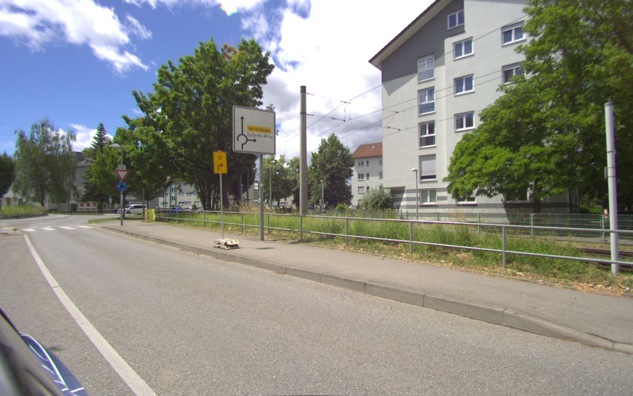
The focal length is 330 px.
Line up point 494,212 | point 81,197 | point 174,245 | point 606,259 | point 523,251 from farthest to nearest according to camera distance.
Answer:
point 81,197 > point 494,212 > point 174,245 > point 523,251 > point 606,259

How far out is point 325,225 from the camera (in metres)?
11.2

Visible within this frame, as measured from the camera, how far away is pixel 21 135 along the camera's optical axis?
185 feet

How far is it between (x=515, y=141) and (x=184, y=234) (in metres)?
16.7

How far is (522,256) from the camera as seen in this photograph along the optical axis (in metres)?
6.91

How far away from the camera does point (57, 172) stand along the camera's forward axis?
58040mm

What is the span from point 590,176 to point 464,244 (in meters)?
11.1

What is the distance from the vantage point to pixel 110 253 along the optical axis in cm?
1002

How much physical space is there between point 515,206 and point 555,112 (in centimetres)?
898

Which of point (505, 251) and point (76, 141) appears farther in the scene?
point (76, 141)

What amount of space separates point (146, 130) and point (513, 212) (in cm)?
2695

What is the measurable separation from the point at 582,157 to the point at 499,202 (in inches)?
358

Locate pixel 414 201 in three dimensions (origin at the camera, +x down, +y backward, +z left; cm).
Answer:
(36, -2751, -858)

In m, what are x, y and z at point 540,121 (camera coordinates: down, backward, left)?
(-3.54, -15.91, -11.10)

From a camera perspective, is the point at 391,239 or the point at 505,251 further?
the point at 391,239

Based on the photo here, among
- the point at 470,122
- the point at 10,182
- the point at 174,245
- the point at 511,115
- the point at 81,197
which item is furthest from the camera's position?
the point at 81,197

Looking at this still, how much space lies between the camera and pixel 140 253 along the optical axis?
972 centimetres

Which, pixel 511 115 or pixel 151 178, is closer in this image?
pixel 511 115

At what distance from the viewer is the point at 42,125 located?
5741 cm

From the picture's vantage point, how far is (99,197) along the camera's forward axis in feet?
194

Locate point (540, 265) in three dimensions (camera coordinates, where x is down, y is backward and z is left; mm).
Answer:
(1348, -6704, -4672)

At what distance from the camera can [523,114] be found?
54.0 ft

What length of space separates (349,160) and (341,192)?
12.8m
